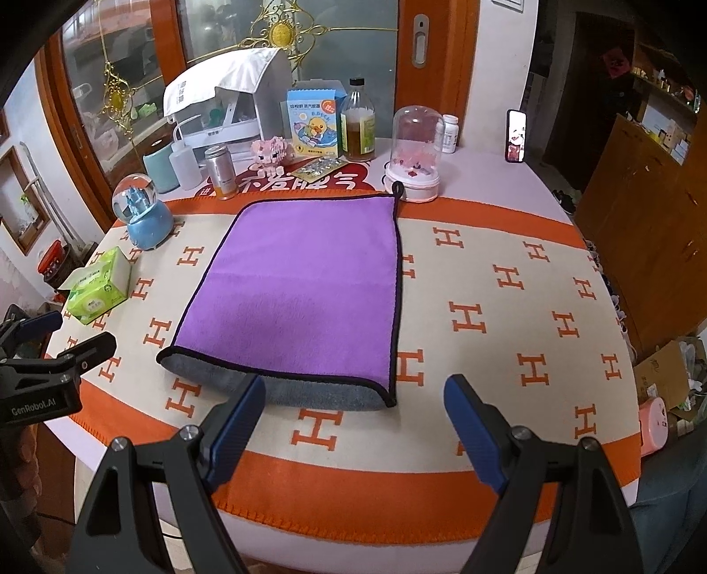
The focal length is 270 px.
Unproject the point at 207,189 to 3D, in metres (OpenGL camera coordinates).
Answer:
(-0.347, 0.270, -0.527)

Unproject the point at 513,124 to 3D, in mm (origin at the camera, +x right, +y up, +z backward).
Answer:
(434, 488, -520)

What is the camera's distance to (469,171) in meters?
0.543

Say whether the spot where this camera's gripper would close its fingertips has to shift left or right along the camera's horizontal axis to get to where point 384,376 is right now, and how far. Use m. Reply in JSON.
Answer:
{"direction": "right", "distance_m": 0.032}

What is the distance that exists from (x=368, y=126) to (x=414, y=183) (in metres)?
0.186

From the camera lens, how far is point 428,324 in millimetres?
324

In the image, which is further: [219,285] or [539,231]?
[539,231]

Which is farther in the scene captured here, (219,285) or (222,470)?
(219,285)

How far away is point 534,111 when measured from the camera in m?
2.099

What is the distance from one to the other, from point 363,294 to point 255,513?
0.294m

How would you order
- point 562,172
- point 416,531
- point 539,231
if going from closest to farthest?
point 416,531 → point 539,231 → point 562,172

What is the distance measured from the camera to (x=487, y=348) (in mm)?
304

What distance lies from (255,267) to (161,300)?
0.170 meters

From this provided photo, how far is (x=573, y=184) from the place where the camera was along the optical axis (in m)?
1.913

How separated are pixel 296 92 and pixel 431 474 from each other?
70.4 cm

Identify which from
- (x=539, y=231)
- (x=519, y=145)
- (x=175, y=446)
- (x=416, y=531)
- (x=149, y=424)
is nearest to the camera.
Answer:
(x=175, y=446)

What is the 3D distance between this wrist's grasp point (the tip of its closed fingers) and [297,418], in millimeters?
172

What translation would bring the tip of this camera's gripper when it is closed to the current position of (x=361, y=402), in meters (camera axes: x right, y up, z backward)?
(0.006, -0.061, -0.125)

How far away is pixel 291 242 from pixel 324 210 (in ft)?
0.285

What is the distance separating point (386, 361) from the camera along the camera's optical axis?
0.971ft

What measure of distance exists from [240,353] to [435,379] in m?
0.230

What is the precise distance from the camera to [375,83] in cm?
55.2

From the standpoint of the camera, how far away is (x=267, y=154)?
0.491 meters

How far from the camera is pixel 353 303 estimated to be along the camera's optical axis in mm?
339

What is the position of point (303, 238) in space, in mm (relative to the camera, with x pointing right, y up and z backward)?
(-79, 100, -403)

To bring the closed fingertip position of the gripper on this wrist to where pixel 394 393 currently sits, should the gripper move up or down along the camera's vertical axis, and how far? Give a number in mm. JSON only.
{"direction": "down", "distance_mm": 60}

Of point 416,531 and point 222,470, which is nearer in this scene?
point 222,470
